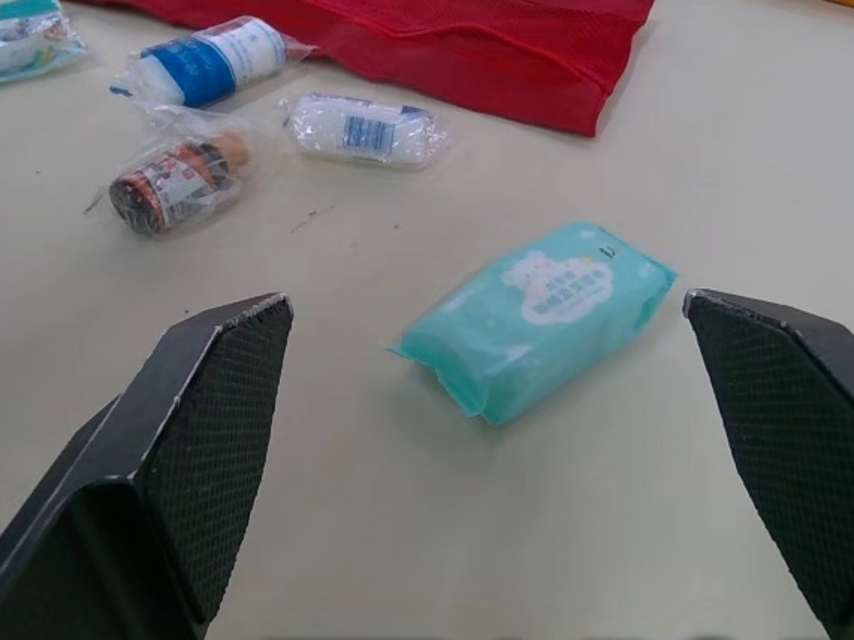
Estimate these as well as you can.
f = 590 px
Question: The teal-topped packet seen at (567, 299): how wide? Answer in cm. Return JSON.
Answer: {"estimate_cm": 5.0}

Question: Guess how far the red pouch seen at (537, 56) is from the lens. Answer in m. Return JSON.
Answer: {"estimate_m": 0.349}

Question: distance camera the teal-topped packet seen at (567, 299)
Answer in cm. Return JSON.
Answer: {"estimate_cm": 20.6}

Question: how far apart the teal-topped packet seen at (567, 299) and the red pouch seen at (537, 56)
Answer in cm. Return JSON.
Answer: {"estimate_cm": 20.3}

